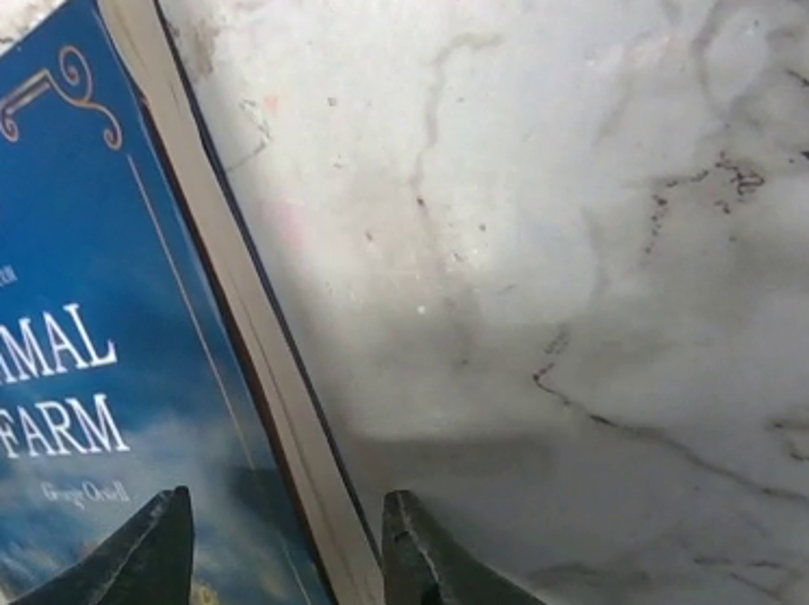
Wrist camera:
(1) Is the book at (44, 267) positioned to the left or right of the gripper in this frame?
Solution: Left
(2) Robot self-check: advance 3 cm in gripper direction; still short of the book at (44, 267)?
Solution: Yep
